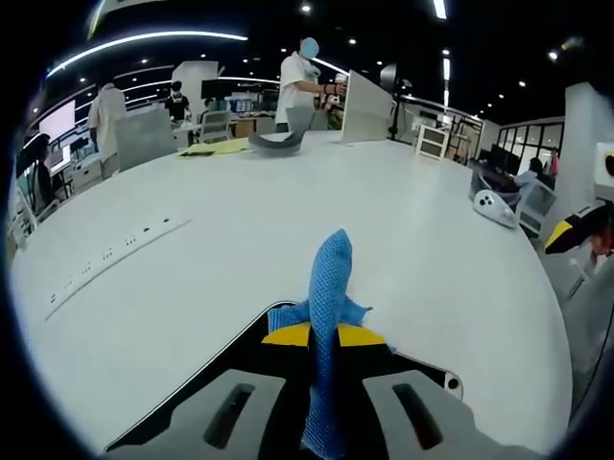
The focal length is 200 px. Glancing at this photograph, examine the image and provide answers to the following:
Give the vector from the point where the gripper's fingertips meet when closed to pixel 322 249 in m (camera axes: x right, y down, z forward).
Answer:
(0.006, -0.041, 0.007)

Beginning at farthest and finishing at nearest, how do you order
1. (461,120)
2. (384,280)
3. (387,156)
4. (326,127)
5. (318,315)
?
(461,120) → (326,127) → (387,156) → (384,280) → (318,315)

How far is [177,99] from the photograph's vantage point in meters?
2.396

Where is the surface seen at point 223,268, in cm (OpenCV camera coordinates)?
(-8.9, 3.2, 17.3)

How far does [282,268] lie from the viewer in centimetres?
18.3

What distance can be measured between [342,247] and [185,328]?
13.1cm

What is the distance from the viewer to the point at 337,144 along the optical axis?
2.713 feet

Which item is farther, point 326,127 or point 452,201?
point 326,127

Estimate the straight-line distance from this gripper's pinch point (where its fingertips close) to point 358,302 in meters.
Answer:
0.050

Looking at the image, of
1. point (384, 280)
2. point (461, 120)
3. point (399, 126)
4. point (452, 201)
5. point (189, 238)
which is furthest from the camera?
point (461, 120)

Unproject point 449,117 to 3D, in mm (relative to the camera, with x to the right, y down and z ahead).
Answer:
(4002, -3581, 4442)

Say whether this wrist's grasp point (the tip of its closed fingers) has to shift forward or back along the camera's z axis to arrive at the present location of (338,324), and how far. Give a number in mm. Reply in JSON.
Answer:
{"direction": "back", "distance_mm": 18}

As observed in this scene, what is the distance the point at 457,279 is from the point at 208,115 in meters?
2.947

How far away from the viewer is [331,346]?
9.3 cm

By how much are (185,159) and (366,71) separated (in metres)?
6.373

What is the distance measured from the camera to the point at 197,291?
14.6 cm

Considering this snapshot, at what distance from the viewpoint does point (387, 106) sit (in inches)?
45.13

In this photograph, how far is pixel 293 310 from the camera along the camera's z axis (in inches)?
4.55

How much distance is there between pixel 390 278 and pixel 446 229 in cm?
17.5

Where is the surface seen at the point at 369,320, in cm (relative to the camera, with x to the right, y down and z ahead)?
(4.0, 6.6, 14.4)

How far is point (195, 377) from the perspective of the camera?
84 mm

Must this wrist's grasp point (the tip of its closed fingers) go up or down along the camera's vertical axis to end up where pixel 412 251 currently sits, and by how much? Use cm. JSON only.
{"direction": "up", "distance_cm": 3.1}

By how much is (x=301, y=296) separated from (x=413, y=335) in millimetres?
96

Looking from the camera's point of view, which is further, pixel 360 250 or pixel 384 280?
pixel 360 250

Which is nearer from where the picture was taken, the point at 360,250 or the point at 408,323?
the point at 408,323

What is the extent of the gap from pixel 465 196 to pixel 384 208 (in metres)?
0.352

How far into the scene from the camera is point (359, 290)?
16.9 centimetres
